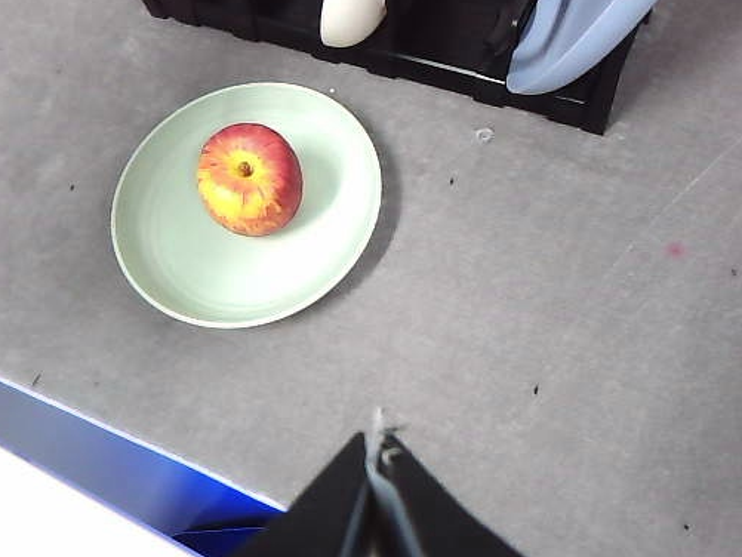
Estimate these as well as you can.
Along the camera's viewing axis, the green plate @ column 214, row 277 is 48 cm out.
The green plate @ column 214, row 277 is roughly 20 cm across.
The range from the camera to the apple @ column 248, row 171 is 45 cm.
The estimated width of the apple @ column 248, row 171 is 7 cm.
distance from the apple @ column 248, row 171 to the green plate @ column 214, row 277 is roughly 8 cm
